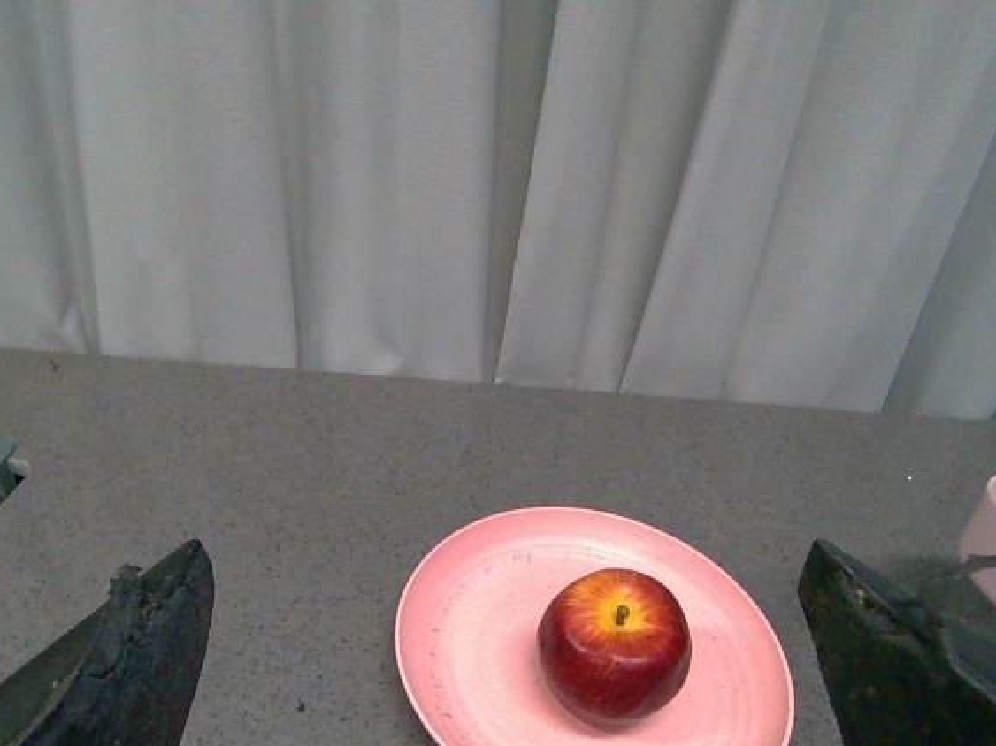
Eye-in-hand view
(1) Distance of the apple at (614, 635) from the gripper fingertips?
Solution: 281 millimetres, roughly.
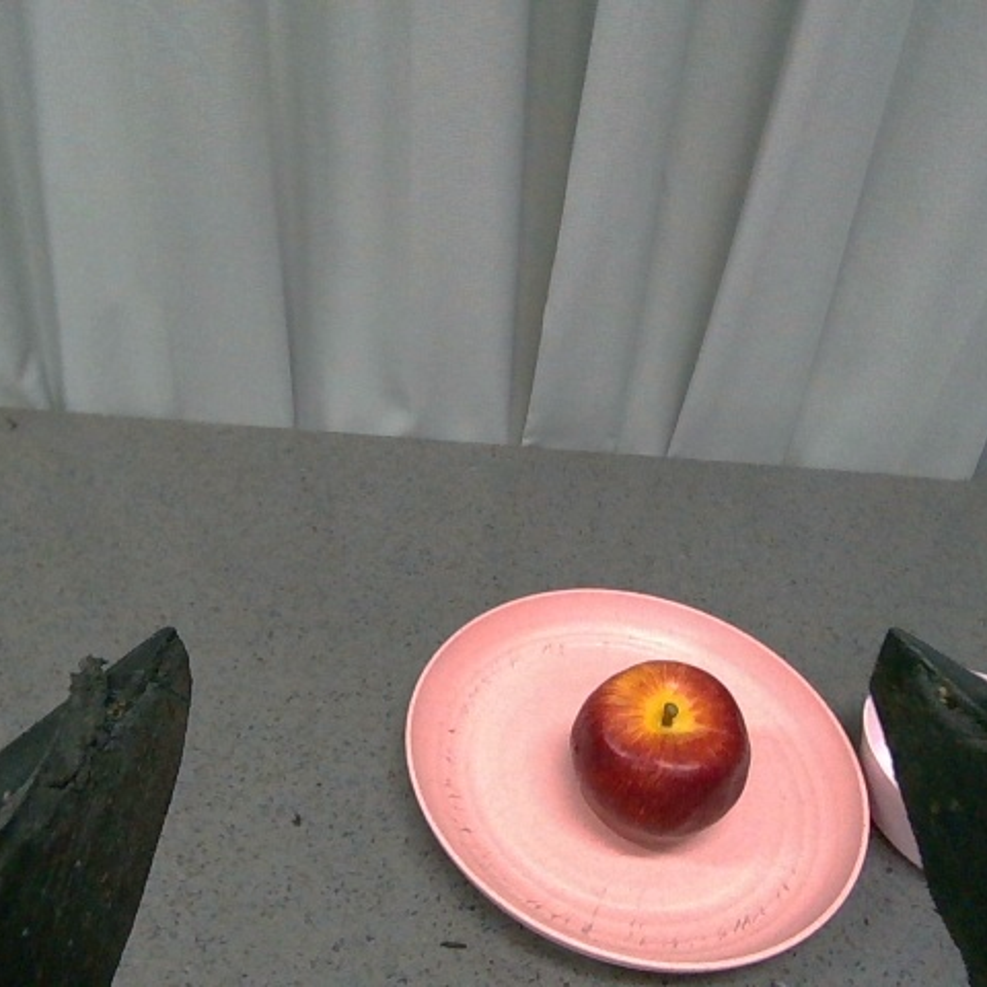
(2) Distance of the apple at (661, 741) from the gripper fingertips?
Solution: 283 millimetres, roughly.
